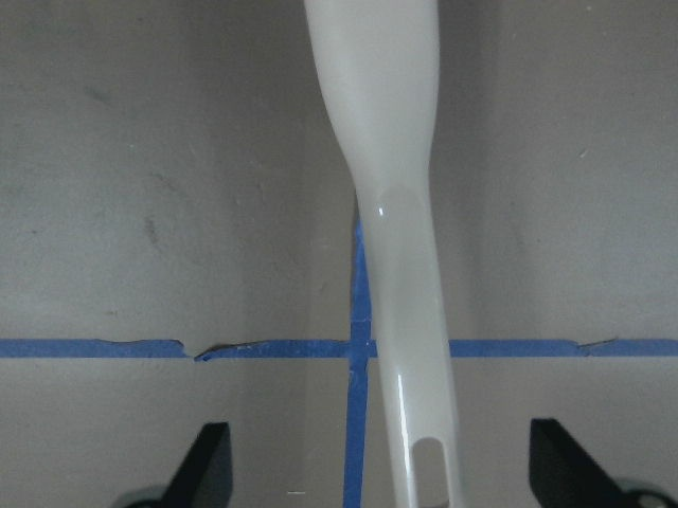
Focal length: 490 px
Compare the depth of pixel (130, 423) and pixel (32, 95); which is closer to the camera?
Measured from the camera, the closer of pixel (130, 423) and pixel (32, 95) is pixel (32, 95).
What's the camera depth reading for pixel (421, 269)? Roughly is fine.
From the lens, pixel (421, 269) is about 167 mm away.
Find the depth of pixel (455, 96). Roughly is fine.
Along the camera's viewing axis, pixel (455, 96) is 199 mm out.
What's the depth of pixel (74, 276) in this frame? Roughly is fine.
Looking through the camera, pixel (74, 276) is about 218 mm away.
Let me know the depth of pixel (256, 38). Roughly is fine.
From the lens, pixel (256, 38) is about 188 mm away.
